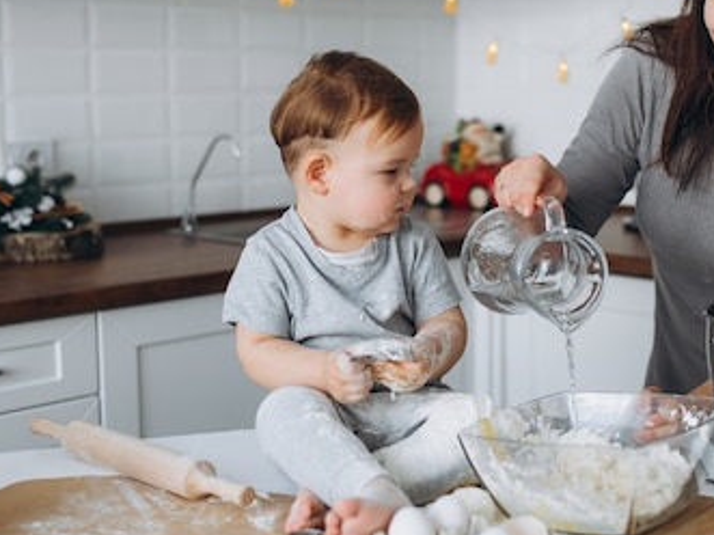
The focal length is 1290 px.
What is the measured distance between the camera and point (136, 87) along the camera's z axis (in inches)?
113

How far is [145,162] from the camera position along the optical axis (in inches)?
115

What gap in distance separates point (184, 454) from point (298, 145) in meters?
0.35

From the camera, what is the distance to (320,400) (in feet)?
4.15

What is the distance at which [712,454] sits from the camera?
46.2 inches

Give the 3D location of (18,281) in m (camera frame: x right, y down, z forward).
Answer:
(-0.58, 0.02, 2.25)

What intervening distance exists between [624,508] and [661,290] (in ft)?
2.99

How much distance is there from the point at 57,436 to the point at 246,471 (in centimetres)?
21

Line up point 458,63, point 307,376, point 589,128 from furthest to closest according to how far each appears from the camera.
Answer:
point 458,63, point 589,128, point 307,376

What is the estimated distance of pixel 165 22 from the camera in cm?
289

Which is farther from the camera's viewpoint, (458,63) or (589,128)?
(458,63)

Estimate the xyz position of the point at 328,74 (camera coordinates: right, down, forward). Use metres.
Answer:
(-0.03, -0.20, 1.35)

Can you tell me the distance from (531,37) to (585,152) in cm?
152

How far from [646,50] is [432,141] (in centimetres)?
170

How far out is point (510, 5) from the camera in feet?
10.9

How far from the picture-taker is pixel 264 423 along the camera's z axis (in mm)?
1259

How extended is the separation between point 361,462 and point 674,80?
864 mm

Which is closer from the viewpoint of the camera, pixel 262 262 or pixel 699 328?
pixel 262 262

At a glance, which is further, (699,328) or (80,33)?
(80,33)

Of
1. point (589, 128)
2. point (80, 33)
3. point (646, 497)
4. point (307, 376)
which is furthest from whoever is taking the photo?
point (80, 33)

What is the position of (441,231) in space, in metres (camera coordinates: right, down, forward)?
(0.18, -0.08, 2.78)

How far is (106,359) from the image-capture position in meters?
2.22

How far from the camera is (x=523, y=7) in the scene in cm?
330
